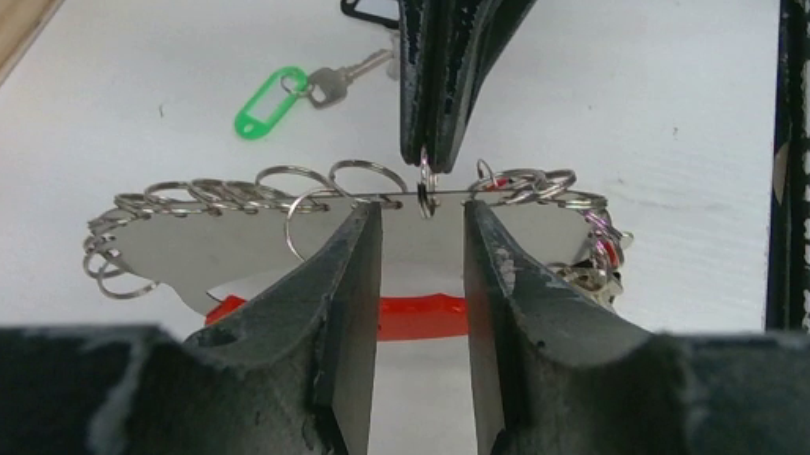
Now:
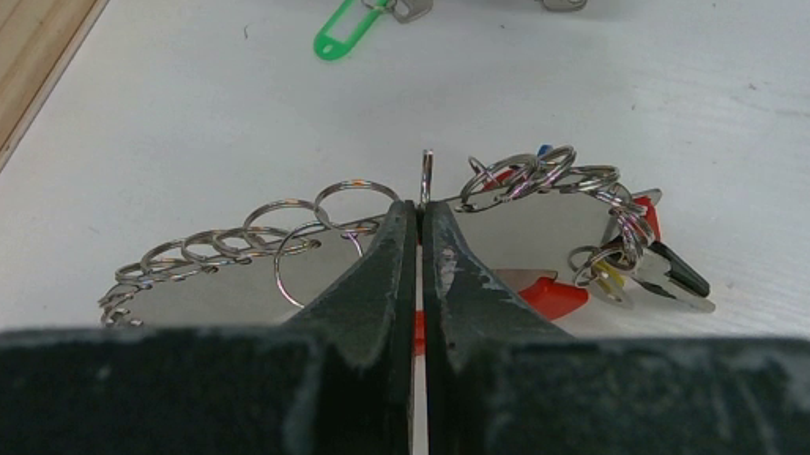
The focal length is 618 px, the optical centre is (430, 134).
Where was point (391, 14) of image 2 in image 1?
[308, 99]
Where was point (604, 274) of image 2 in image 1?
hidden
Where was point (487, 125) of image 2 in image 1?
hidden
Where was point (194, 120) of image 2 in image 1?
[106, 196]
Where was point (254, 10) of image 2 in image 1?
[171, 88]
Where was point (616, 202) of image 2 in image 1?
moved
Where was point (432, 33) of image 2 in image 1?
[346, 121]
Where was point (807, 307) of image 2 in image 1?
hidden
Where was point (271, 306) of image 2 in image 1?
hidden
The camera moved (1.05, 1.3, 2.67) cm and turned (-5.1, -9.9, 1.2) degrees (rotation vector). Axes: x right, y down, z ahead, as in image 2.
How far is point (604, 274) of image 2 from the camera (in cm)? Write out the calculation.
In image 1: hidden, so can't triangulate
Depth ≈ 17.7 cm
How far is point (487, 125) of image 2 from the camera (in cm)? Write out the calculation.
In image 1: hidden, so can't triangulate
Depth ≈ 25.9 cm
